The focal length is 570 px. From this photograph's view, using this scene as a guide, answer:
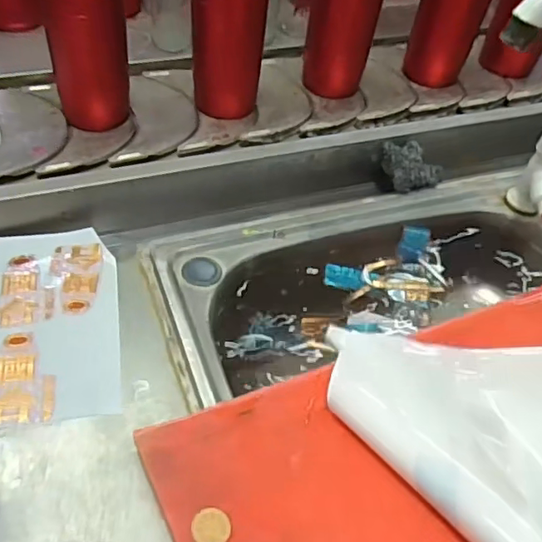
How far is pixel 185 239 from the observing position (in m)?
0.583

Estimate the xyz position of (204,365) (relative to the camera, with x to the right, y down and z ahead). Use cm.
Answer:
(-5.5, 7.8, 47.6)

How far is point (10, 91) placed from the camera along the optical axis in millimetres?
680

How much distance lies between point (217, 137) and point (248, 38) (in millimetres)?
113

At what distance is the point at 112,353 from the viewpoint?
1.569 feet

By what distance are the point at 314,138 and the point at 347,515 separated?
0.439 metres

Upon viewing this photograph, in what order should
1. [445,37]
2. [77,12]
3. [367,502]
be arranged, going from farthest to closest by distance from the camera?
[445,37] > [77,12] > [367,502]

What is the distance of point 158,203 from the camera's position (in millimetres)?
641

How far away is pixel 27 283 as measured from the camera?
52.1 centimetres

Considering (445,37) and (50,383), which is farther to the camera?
(445,37)

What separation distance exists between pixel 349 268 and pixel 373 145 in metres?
0.162

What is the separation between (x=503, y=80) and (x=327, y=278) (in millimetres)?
432

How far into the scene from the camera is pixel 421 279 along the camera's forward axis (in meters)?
0.619

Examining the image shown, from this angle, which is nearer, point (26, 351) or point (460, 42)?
point (26, 351)

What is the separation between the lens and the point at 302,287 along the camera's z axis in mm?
595

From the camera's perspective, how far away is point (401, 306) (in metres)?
0.600

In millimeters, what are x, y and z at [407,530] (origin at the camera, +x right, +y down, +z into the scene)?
(92, 175, 398)

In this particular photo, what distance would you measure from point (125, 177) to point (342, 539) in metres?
0.412

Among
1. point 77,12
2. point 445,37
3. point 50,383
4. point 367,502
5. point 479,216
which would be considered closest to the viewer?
point 367,502

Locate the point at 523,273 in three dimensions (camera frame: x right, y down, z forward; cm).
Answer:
(27.5, 0.2, 64.2)

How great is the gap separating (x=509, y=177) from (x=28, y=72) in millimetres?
606

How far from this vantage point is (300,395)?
1.496ft

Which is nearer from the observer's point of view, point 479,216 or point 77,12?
point 77,12
